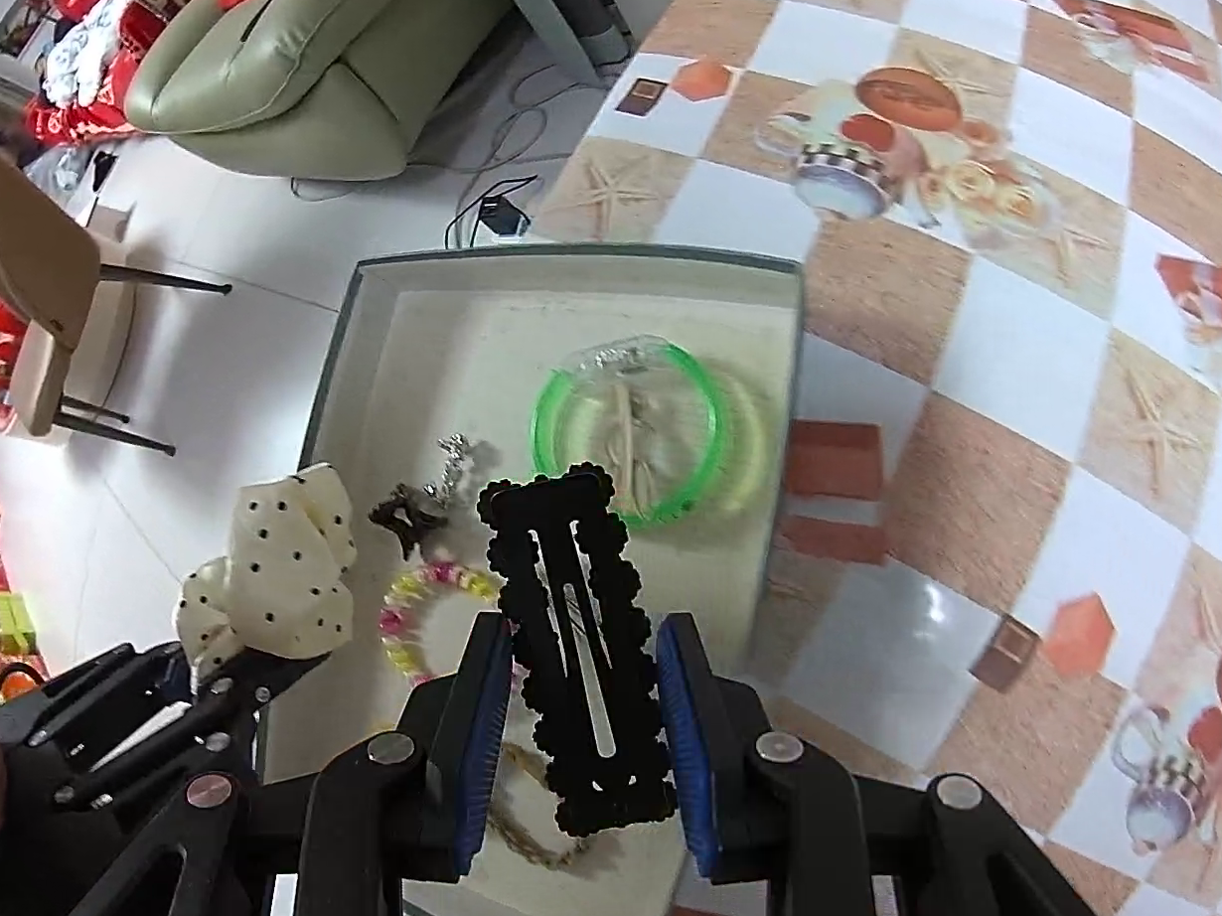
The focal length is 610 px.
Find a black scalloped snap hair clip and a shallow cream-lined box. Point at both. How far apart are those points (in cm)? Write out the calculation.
Black scalloped snap hair clip: pixel (555, 548), depth: about 12.4 cm
Shallow cream-lined box: pixel (456, 342), depth: about 28.7 cm
Offset across the image: about 9.8 cm
Depth offset = 28.7 - 12.4 = 16.3 cm
Total distance = sqrt(offset across the image^2 + depth offset^2) = sqrt(9.8^2 + 16.3^2) = 19.0 cm
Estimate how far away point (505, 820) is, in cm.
23.8
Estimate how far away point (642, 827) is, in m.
0.217
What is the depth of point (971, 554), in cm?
18.9
